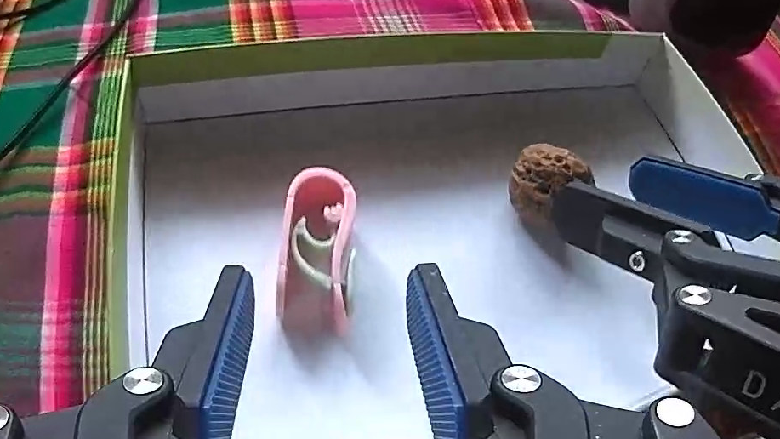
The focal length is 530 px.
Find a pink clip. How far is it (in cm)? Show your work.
Pixel: (321, 199)
Edge pixels: (310, 332), (321, 168)
Size in the image = sqrt((321 - 310)^2 + (332 - 168)^2) = 164 px
Real size ≈ 5.2 cm
Depth = focal length * real size / size in the image = 530 * 5.2 / 164 = 16.8 cm
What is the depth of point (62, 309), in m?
0.148
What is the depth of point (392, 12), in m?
0.261
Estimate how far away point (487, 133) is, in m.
0.209
